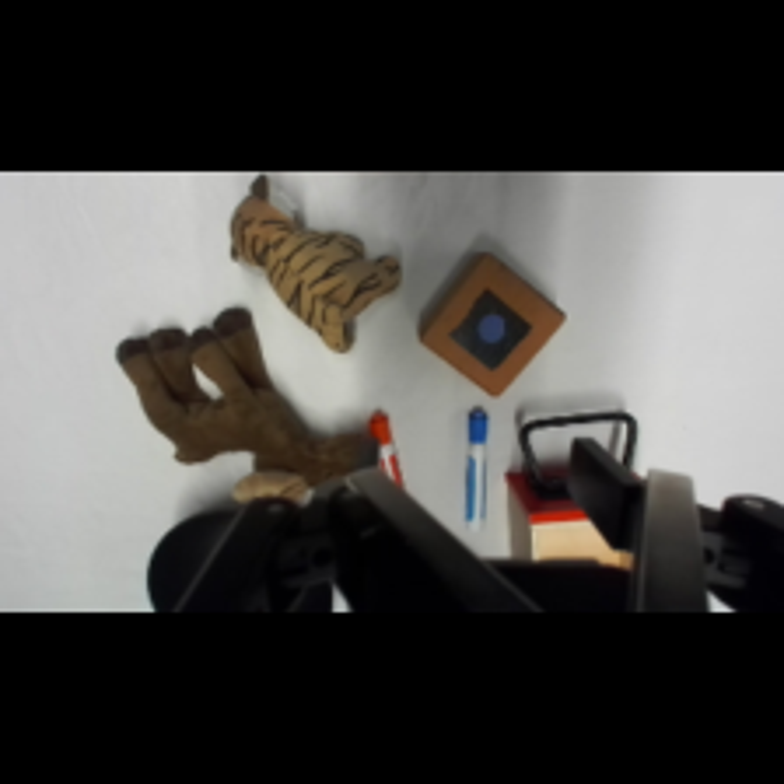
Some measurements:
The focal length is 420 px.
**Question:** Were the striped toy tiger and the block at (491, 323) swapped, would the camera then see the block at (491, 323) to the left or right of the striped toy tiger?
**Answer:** Left

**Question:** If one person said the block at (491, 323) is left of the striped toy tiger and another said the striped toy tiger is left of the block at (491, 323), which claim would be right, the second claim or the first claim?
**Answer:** The second claim

